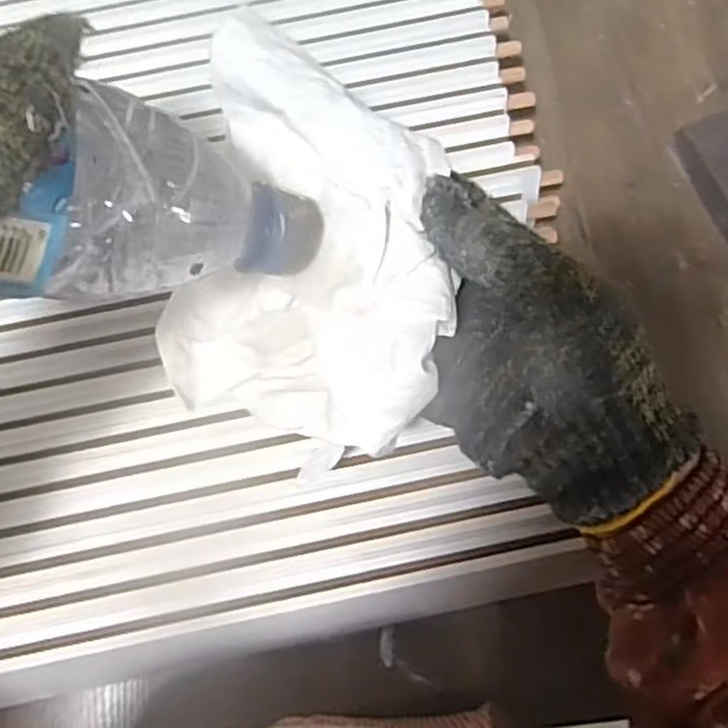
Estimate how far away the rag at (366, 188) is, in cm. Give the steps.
Opposite edges: (275, 27), (200, 415)
Real span ≈ 15.2 cm
Span in pixels = √((275 - 200)² + (415 - 27)²) = 395 px
Focal length ≈ 760 px
Distance = focal length × real span / span in pixels = 760 × 15.2 / 395 = 29.2 cm
